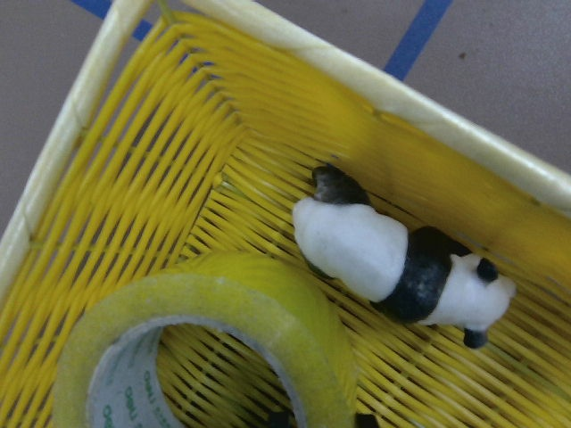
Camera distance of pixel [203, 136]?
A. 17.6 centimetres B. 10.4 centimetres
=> A.
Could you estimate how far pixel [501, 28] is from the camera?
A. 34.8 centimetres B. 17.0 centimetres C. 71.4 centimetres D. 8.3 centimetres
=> B.
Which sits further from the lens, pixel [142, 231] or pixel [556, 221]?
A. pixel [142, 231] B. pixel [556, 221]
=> A.
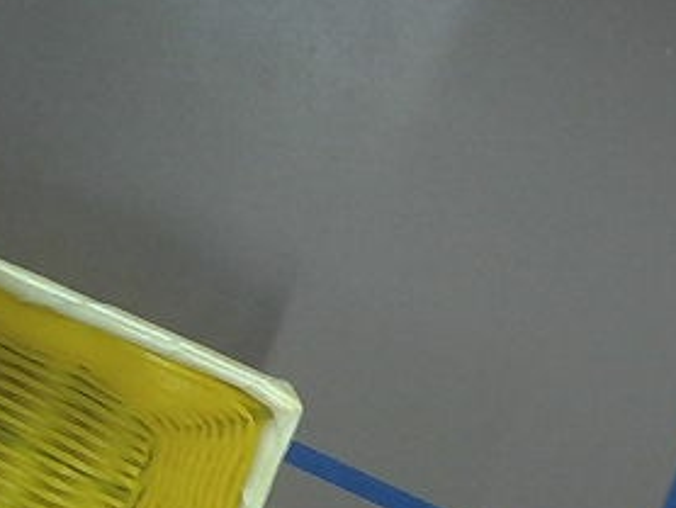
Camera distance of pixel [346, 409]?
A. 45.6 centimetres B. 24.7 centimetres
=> A.
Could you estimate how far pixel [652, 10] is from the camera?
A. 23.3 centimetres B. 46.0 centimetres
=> B.
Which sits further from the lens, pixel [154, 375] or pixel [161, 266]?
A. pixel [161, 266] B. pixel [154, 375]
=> A.
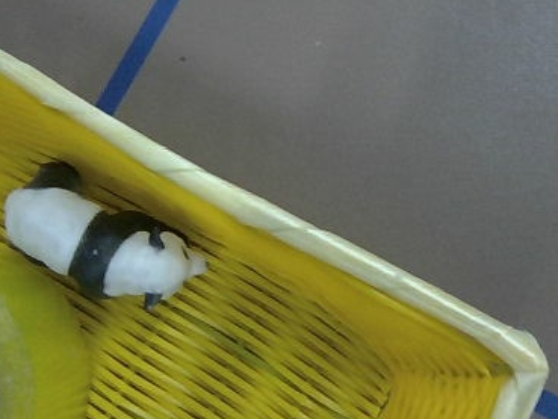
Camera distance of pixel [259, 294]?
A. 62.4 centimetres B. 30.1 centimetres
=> B.
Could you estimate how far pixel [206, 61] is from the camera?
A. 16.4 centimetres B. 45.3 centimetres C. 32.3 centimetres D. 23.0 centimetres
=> C.
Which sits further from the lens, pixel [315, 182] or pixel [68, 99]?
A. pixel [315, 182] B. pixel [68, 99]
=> A.
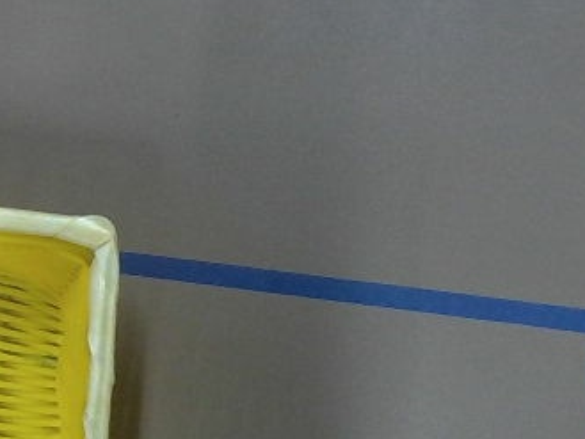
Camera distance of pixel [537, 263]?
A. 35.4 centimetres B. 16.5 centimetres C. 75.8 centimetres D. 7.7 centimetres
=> A.
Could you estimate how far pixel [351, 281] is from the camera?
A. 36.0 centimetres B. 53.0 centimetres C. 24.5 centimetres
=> A.
